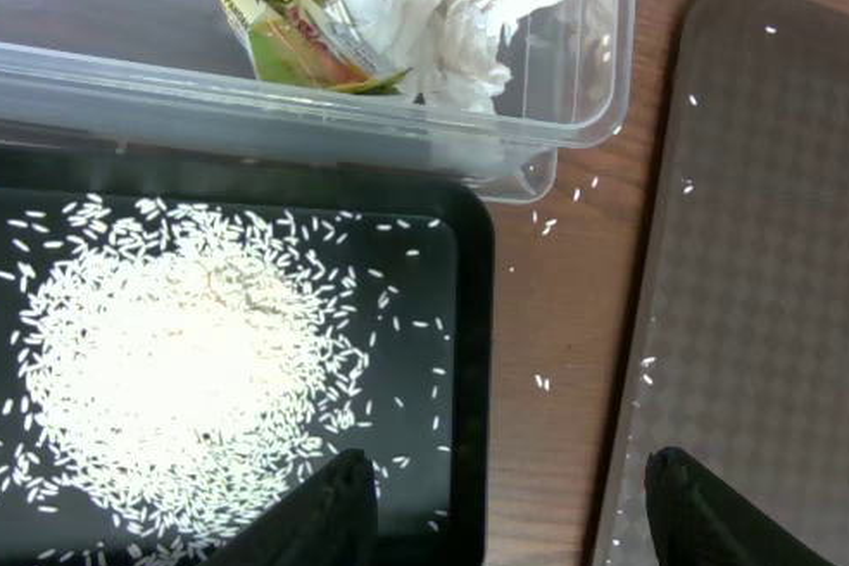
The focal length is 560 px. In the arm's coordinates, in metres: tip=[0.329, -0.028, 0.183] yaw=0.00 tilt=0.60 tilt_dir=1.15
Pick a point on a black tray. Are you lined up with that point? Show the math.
Black tray: pixel (6, 182)
Where the gripper would land if it went straight down: (402, 377)
Gap right in the image: about -0.169 m
Gap up in the image: about 0.084 m
Image right, in the arm's axes = (cos(yaw), sin(yaw)) = (cos(0.00), sin(0.00)) = (1.000, 0.000)
Image up, in the arm's axes = (-sin(yaw), cos(yaw)) = (0.000, 1.000)
Move = gap right * image right + gap up * image up = -0.169 * (1.000, 0.000) + 0.084 * (0.000, 1.000) = (-0.169, 0.084) m
Target = tip + move = (0.329, -0.028) + (-0.169, 0.084) = (0.160, 0.056) m
Distance to move = sqrt((-0.169)^2 + 0.084^2) = 0.189 m
Lined up (within 0.02 m)? 0.189 >= 0.02, so no
